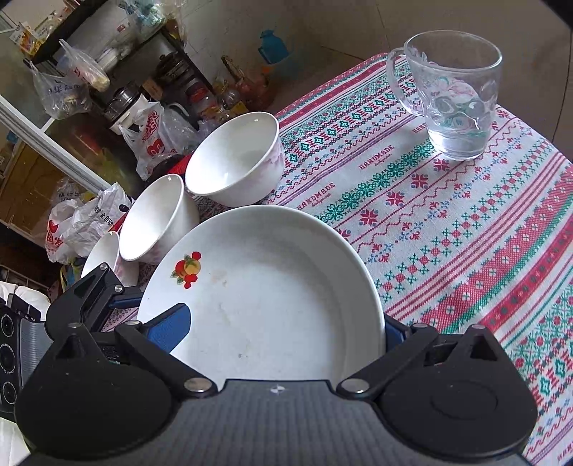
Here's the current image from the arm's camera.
the patterned tablecloth at 447,222 distance from lens: 0.176 m
more distant: pixel 375,70 or pixel 196,106: pixel 196,106
Distance (pixel 74,86, the patterned tablecloth at 447,222): 1.473 m
dist pixel 196,106 to pixel 441,265: 1.494 m
lens-to-pixel 74,86 distance: 0.815 m
estimated 3D distance, pixel 230,71 to pixel 375,70: 1.390 m
sensor-to-pixel 311,336 distance: 0.139 m
